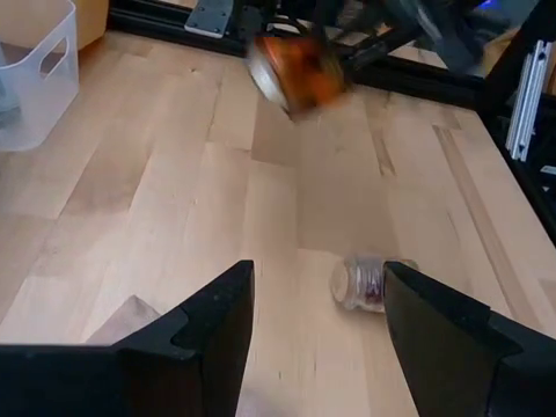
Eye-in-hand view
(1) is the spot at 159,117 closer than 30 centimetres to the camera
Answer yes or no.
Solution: No.
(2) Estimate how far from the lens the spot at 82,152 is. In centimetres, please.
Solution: Around 33.0 centimetres.
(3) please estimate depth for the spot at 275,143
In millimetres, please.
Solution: Around 399 millimetres.
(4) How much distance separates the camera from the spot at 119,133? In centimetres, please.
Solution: Around 35.5 centimetres.
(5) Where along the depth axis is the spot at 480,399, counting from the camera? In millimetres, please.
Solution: Around 61 millimetres.
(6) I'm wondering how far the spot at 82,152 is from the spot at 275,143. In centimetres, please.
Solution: Around 18.5 centimetres.
